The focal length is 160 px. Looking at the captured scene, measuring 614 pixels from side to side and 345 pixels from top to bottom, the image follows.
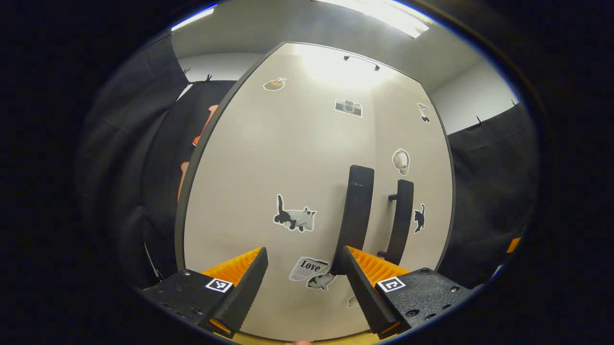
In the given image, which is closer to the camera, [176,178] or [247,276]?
[247,276]

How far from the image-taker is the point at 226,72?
810 mm

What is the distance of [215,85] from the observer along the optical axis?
725 mm

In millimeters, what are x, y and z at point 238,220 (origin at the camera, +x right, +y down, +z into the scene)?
(-89, 68, 179)

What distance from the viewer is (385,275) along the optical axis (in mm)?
78

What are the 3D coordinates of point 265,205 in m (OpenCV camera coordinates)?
(-0.053, 0.047, 0.191)

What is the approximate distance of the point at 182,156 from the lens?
58.0 centimetres

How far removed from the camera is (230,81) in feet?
2.476

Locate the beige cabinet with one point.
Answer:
(312, 158)

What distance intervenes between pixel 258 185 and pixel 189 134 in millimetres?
733

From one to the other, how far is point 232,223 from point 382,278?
183 mm

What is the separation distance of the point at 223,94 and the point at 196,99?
0.632 feet

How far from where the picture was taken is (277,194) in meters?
0.198

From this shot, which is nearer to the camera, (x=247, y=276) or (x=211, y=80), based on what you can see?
(x=247, y=276)

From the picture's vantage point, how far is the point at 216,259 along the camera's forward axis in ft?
0.501

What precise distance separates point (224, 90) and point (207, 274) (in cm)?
103.9

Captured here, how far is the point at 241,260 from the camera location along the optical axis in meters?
0.106

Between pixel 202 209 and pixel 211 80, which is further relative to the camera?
pixel 211 80
